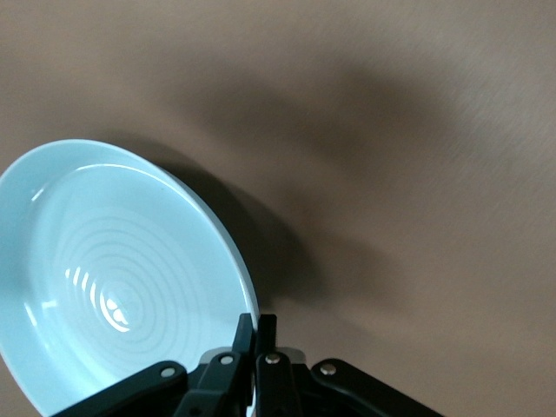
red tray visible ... no
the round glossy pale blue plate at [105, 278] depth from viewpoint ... 19.6 centimeters
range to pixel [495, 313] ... 15.8 centimeters
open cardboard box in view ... no
